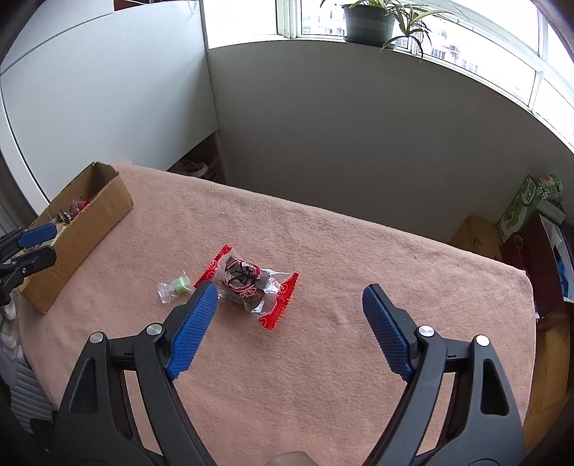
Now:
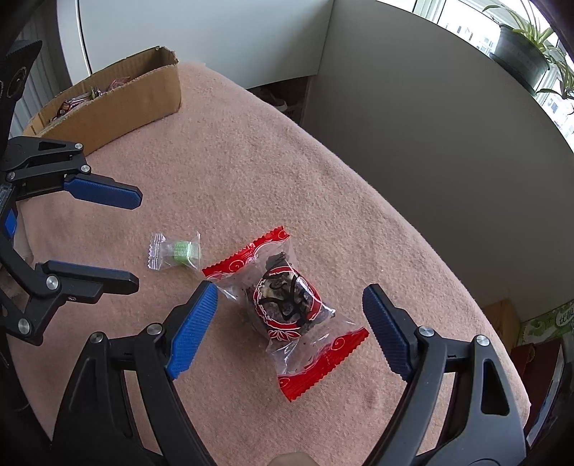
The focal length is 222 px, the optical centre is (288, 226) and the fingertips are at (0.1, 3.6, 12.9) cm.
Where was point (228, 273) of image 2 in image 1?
[208, 281]
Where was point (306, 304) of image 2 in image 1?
[252, 272]
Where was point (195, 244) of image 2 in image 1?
[184, 277]
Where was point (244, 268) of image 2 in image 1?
[215, 275]
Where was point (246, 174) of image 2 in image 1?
[196, 228]
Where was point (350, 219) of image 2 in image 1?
[267, 223]
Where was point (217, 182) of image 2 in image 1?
[181, 240]
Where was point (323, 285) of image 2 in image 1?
[266, 265]
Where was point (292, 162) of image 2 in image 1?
[220, 208]
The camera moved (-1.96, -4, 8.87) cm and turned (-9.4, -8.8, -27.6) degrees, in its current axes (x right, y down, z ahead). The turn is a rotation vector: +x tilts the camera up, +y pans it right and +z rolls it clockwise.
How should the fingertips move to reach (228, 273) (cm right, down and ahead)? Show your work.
Same point in image 1: (208, 281)
Lens distortion: small
Corrected for the turn = (208, 281) rotated by (9.4, 8.8, 27.6) degrees = (238, 211)
Shift in y = 211 − 273 = -62 px
Pixels from centre = 211 − 226 = -15 px
Depth = (focal length × move down − pixels from centre × move ahead) / shift = (222 × (-4) − (-15) × 8.87) / (-62) = (-888 − (-133.05)) / (-62) = -754.95 / (-62) = 12.2 cm
Right of the camera ≈ -3.4 cm
Down from the camera ≈ 2.7 cm
From the fingertips = (right, down, depth) − fingertips = (-3.4, 2.7, 12.2) − (0.1, 3.6, 12.9) = (-3.5, -0.9, -0.7) cm
Between the fingers? maybe
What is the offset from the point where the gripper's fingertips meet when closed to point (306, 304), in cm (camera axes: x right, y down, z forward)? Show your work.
Same point in image 1: (252, 272)
Lens distortion: small
Corrected for the turn = (252, 272) rotated by (9.4, 8.8, 27.6) degrees = (277, 223)
Shift in y = 223 − 304 = -81 px
Pixels from centre = 223 − 226 = -3 px
Depth = (focal length × move down − pixels from centre × move ahead) / shift = (222 × (-4) − (-3) × 8.87) / (-81) = (-888 − (-26.61)) / (-81) = -861.39 / (-81) = 10.6 cm
Right of the camera ≈ 0.9 cm
Down from the camera ≈ 4.0 cm
From the fingertips = (right, down, depth) − fingertips = (0.9, 4.0, 10.6) − (0.1, 3.6, 12.9) = (0.8, 0.4, -2.3) cm
Between the fingers? yes
